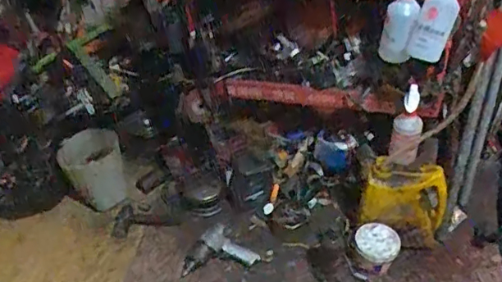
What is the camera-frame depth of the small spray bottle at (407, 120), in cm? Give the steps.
Edges: (417, 84), (399, 164)
Actual size across the view ≈ 21.9 cm
Apparent size = sqrt((417 - 399)^2 + (164 - 84)^2) = 82 px
Focal length ≈ 520 px
Distance from the camera = focal length * actual size / apparent size = 520 * 21.9 / 82 = 138.9 cm
